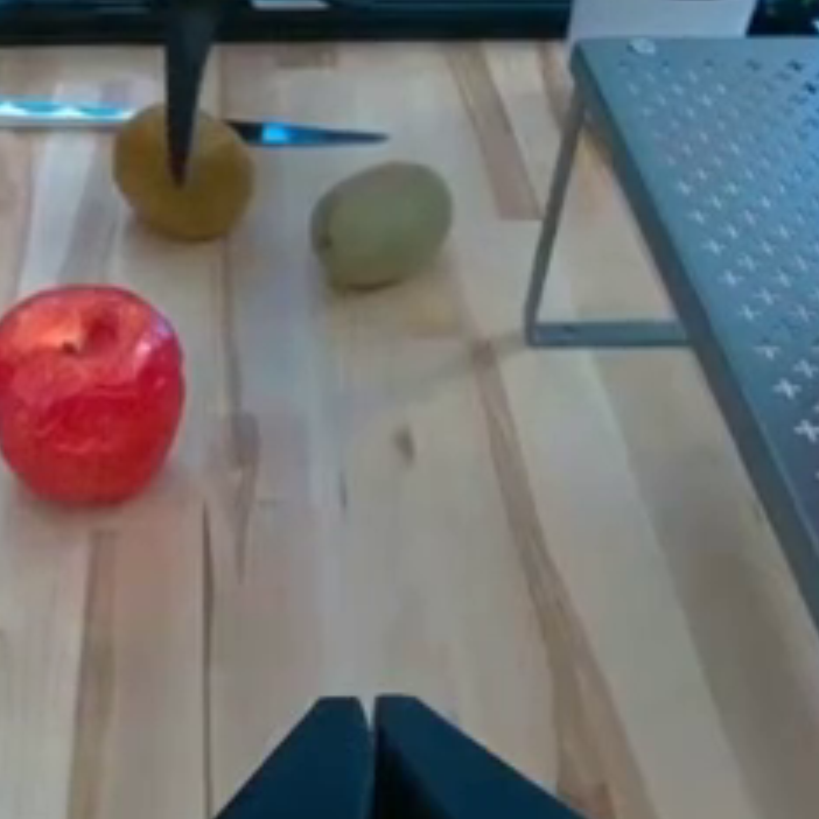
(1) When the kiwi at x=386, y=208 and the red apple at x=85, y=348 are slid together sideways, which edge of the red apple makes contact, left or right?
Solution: right
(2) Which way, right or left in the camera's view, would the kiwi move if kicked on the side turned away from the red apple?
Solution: left
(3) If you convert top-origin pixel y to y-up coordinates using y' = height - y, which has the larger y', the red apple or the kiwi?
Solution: the kiwi
